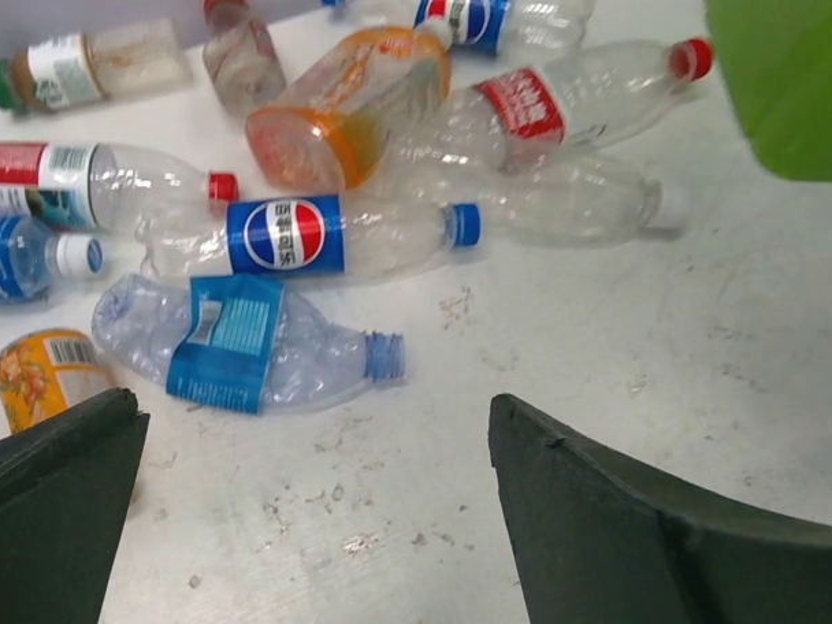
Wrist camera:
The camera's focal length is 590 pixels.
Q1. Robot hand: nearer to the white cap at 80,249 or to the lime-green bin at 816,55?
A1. the white cap

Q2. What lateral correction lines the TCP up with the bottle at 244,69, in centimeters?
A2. 7 cm left

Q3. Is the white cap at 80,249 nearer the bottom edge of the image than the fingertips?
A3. no

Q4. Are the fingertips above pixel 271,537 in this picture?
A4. yes

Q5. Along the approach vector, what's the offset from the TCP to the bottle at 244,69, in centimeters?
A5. 37 cm

